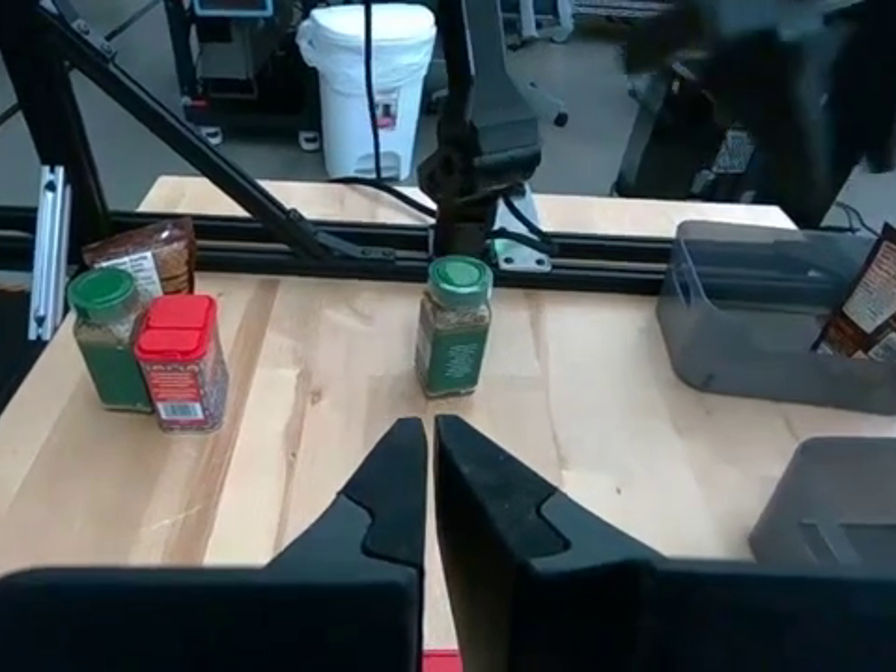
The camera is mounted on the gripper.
Determine the axial distance between the fingertips and the red-lidded tin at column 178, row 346. I need it in cm. Leave out the unit. Answer: 27.6
The red-lidded tin is on the left or the right of the end effector? Answer: left
The brown packet at column 154, row 251 sideways from the fingers: how far? I need it in cm. Answer: left 16.2
Measure the sideways offset of the green-lidded jar at column 456, row 301 from the jaws. I need it in cm. Answer: right 5.3
